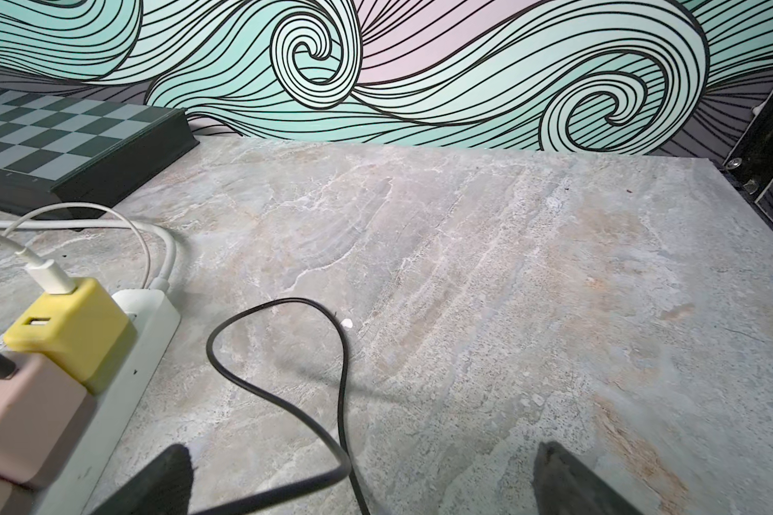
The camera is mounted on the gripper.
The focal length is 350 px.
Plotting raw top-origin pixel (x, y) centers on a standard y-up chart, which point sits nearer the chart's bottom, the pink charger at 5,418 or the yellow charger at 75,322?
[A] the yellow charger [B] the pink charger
A

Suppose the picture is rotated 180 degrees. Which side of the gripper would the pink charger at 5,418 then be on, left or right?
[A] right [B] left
A

